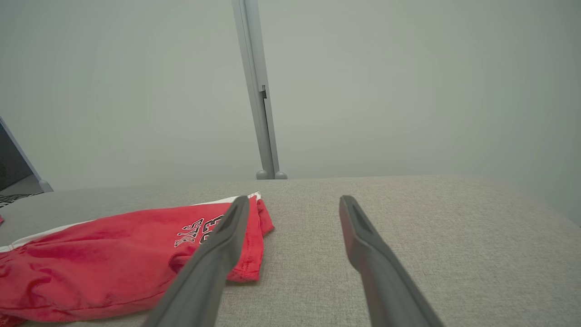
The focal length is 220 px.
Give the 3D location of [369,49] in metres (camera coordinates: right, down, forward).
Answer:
(0.187, -0.313, 0.527)

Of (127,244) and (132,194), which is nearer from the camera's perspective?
(127,244)

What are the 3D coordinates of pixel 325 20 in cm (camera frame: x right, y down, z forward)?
(8.1, -37.3, 51.3)

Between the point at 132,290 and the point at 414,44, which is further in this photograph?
the point at 414,44

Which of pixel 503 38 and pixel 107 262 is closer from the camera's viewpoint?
pixel 107 262

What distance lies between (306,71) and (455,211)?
1.514 feet

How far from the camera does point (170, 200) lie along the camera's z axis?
14.94 inches

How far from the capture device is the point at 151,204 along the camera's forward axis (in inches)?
14.71

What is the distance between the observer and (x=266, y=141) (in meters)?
0.70

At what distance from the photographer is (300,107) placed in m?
0.62

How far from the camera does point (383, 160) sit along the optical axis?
65.5cm

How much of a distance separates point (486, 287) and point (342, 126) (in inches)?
19.69

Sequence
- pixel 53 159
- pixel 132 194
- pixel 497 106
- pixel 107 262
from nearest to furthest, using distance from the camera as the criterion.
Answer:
pixel 107 262
pixel 132 194
pixel 497 106
pixel 53 159

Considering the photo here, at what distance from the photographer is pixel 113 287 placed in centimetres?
18.5

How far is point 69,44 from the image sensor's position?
62.5 cm

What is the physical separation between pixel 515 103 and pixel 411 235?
1.834ft

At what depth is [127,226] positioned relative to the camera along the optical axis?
0.27 metres

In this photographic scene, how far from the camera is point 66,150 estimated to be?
0.81m

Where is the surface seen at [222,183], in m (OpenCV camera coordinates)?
(-0.132, 0.004, 0.431)

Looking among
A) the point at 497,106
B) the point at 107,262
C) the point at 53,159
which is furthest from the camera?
the point at 53,159

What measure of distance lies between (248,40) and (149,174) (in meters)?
0.59

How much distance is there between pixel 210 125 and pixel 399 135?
0.56 m

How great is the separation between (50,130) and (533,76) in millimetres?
1478
